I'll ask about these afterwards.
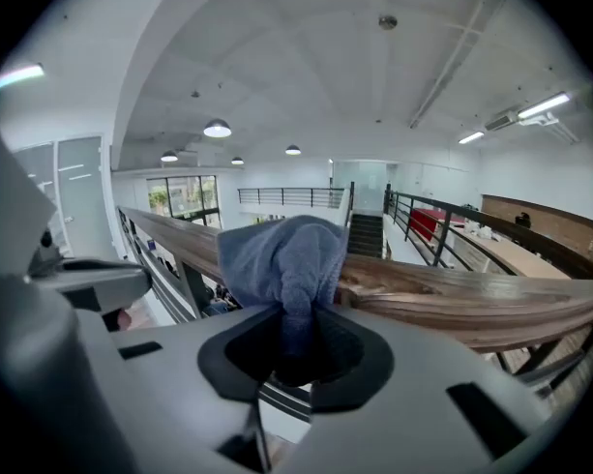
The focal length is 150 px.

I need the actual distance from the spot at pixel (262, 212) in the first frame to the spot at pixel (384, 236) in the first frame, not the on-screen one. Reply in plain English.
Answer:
6.01 m
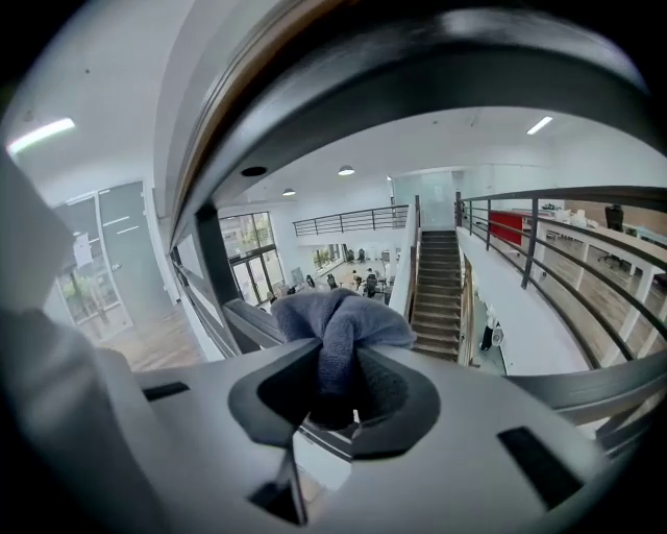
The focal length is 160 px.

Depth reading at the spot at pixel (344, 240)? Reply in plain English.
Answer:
It's about 7.20 m away.
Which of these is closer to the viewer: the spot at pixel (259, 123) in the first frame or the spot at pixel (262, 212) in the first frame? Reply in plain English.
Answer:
The closer one is the spot at pixel (259, 123) in the first frame.
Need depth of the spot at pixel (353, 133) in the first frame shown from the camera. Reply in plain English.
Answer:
Estimated at 4.67 m.
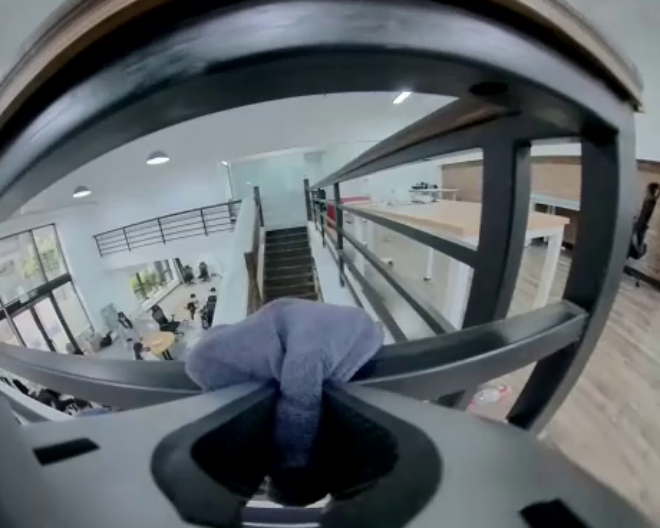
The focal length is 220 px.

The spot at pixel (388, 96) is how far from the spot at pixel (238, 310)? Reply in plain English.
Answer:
The distance is about 6.38 m.
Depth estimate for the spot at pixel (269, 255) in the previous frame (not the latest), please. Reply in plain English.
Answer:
The spot at pixel (269, 255) in the previous frame (not the latest) sits about 7.79 m away.
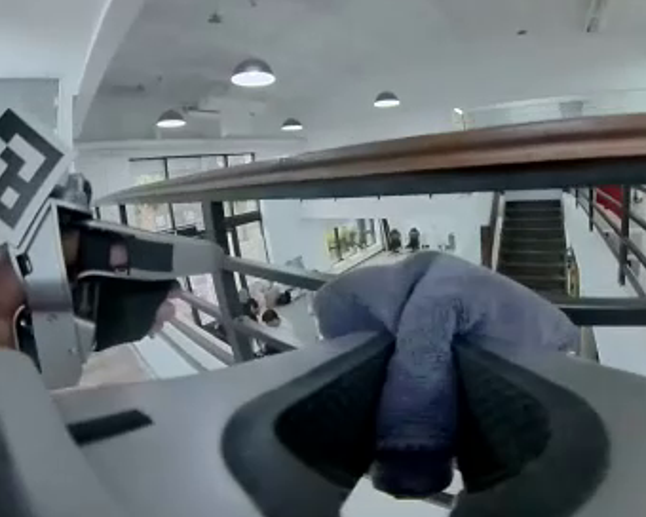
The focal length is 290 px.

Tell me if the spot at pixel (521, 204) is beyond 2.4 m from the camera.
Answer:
Yep
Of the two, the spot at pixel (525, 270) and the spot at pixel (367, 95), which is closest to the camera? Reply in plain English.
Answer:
The spot at pixel (525, 270), by the look of it.
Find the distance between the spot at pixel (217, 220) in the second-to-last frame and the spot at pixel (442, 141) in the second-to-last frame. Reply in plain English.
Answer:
Approximately 6.67 m.
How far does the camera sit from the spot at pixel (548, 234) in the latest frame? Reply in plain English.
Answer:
4.15 m.
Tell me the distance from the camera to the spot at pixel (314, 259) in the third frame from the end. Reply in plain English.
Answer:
Roughly 10.12 m from the viewpoint.
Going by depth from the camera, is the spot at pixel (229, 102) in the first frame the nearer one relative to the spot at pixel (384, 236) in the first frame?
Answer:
Yep
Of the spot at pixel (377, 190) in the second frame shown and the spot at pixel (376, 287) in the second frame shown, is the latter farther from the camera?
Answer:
Yep
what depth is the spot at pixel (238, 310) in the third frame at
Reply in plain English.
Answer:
It's roughly 3.37 m from the lens.
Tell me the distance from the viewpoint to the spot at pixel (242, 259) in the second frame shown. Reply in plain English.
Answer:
I'd estimate 6.62 m.
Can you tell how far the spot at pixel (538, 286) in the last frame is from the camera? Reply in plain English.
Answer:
3.84 m, roughly.
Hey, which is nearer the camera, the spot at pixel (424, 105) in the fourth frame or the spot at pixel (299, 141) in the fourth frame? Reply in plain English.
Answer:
The spot at pixel (424, 105) in the fourth frame is closer.
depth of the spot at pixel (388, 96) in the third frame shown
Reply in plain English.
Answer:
5.03 m or so.
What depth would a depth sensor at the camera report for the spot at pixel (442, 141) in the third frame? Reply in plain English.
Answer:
I'd estimate 0.36 m.
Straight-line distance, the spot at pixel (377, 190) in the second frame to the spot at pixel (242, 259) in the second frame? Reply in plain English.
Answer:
Somewhere around 6.63 m.
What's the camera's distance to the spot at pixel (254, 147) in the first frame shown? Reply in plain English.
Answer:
About 6.36 m.
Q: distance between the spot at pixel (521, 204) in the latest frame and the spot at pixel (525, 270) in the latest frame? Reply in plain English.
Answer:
Looks like 1.69 m.
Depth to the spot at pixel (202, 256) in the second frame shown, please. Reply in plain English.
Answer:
Close to 0.21 m.
